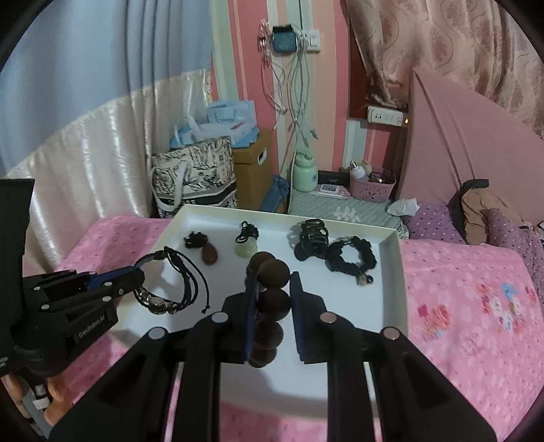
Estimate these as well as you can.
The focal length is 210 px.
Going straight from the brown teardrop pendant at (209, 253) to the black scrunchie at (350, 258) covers 7.6 inches.
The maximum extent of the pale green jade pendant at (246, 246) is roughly 2.0 inches.
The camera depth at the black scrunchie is 10.5 inches.
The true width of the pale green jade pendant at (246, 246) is 1.2 inches.
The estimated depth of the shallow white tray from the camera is 9.2 inches.
